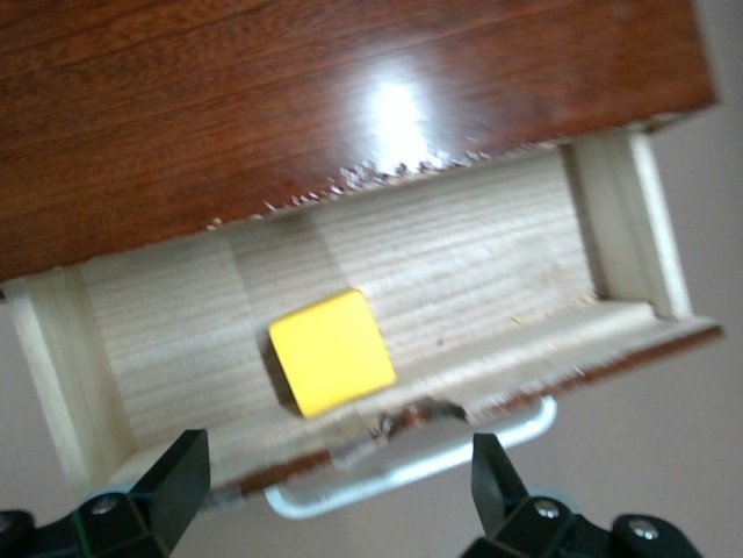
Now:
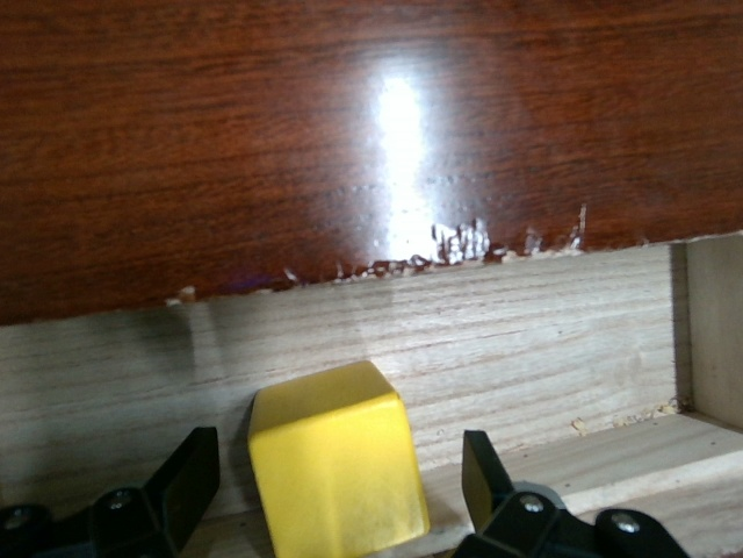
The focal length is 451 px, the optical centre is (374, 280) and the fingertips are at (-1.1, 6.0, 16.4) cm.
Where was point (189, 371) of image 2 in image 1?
[229, 310]
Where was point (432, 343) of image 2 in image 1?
[394, 270]
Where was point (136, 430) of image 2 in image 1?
[200, 354]
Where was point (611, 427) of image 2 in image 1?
[545, 319]
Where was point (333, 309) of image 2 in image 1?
[320, 255]
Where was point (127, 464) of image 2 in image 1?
[198, 377]
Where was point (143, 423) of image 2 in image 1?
[204, 348]
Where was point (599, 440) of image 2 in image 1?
[535, 327]
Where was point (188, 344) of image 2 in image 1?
[225, 292]
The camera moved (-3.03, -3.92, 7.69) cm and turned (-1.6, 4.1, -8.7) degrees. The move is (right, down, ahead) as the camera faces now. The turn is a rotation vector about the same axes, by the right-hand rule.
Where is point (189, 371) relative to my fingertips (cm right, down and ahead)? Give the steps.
Same point in image 1: (229, 310)
Lens distortion: small
Without the rotation = (229, 310) rotated by (1.6, -4.1, 8.7) degrees = (191, 273)
Shift in y = 273 − 371 = -98 px
Pixels from centre = 273 − 280 = -7 px
Depth = (focal length × move down − pixels from centre × move ahead) / shift = (451 × (-3.92) − (-7) × 7.69) / (-98) = (-1767.92 − (-53.83)) / (-98) = -1714.09 / (-98) = 17.5 cm
Right of the camera = (x − centre x) × depth / focal length = (189 − 374) × 17.5 / 451 = -7.2 cm
Down from the camera = (y − centre y) × depth / focal length = (371 − 280) × 17.5 / 451 = 3.5 cm
Offset = (right, down, depth) − fingertips = (-7.2, 3.5, 17.5) − (-1.1, 6.0, 16.4) = (-6.1, -2.5, 1.1) cm
Between the fingers? no
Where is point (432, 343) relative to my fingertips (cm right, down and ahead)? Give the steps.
Same point in image 1: (394, 270)
Lens distortion: small
Without the rotation = (394, 270) rotated by (1.6, -4.1, 8.7) degrees = (364, 258)
Shift in y = 258 − 343 = -85 px
Pixels from centre = 258 − 280 = -22 px
Depth = (focal length × move down − pixels from centre × move ahead) / shift = (451 × (-3.92) − (-22) × 7.69) / (-85) = (-1767.92 − (-169.18)) / (-85) = -1598.74 / (-85) = 18.8 cm
Right of the camera = (x − centre x) × depth / focal length = (432 − 374) × 18.8 / 451 = 2.4 cm
Down from the camera = (y − centre y) × depth / focal length = (343 − 280) × 18.8 / 451 = 2.6 cm
Offset = (right, down, depth) − fingertips = (2.4, 2.6, 18.8) − (-1.1, 6.0, 16.4) = (3.5, -3.4, 2.4) cm
Between the fingers? no
